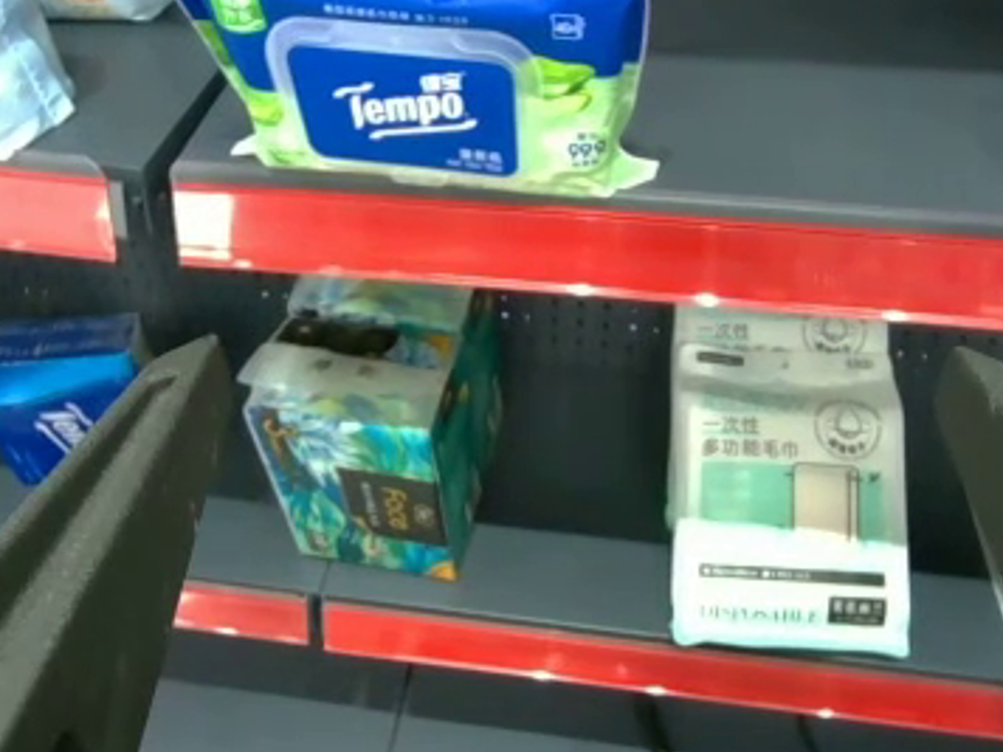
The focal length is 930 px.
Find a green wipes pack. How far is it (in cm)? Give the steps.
Location: (429, 69)
Edges: (216, 51), (641, 66)
Span in pixels = sqrt((641 - 216)^2 + (66 - 51)^2) = 425 px
Real span ≈ 17.1 cm
Distance = focal length * real span / span in pixels = 930 * 17.1 / 425 = 37.4 cm
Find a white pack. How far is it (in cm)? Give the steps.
Location: (787, 418)
Edges: (790, 645), (793, 352)
Span in pixels = sqrt((793 - 790)^2 + (645 - 352)^2) = 293 px
Real span ≈ 22.0 cm
Distance = focal length * real span / span in pixels = 930 * 22.0 / 293 = 69.8 cm
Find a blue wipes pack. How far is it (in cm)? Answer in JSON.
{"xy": [43, 373], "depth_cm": 67.8}
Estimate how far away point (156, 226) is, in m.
0.437
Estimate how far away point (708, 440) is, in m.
0.685
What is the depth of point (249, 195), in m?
0.415
